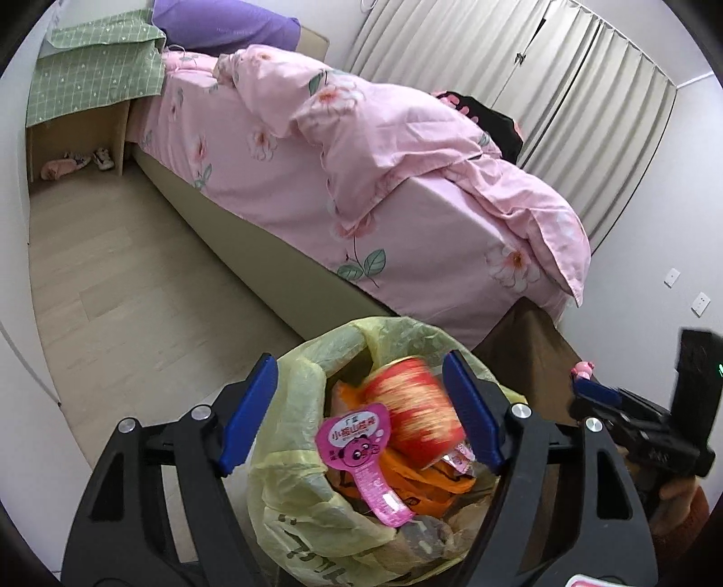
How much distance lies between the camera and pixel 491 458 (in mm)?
62

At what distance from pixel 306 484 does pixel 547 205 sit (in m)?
0.516

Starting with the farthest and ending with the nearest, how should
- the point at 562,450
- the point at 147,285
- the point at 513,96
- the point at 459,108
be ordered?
the point at 513,96 → the point at 147,285 → the point at 459,108 → the point at 562,450

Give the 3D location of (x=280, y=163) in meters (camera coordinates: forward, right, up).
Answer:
(0.569, -0.177, 0.285)

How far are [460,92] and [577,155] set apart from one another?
104.3cm

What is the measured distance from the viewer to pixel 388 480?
159 mm

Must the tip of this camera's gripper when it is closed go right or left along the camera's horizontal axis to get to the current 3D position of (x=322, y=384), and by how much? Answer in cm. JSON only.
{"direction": "left", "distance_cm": 2.3}

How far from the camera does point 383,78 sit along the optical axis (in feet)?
6.269

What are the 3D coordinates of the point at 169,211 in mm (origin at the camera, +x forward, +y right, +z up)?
(914, -773, 319)

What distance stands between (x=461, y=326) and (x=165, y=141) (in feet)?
3.916

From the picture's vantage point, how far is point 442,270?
49.4 cm

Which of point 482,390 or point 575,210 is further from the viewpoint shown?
point 575,210

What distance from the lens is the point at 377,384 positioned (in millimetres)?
204

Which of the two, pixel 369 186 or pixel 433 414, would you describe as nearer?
pixel 433 414

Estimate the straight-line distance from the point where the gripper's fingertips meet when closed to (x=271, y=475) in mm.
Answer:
95

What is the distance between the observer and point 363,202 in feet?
1.569

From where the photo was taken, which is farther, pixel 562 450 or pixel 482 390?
pixel 482 390

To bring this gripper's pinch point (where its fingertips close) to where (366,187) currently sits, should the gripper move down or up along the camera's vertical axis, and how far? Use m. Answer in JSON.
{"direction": "up", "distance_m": 0.207}

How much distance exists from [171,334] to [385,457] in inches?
26.82

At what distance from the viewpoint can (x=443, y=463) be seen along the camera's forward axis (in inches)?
7.14

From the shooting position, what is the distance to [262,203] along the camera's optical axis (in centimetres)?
63.9

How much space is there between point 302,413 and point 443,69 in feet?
8.217

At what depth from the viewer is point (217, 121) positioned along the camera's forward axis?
24.51 inches

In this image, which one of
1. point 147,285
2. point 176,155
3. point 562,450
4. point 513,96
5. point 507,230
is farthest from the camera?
point 513,96

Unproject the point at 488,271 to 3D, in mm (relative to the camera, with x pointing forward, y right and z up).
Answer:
(453, 230, 31)

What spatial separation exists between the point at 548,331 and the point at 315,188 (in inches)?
20.80

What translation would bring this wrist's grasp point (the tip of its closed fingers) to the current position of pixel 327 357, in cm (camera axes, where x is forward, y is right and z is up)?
(6.5, -2.2, -1.4)
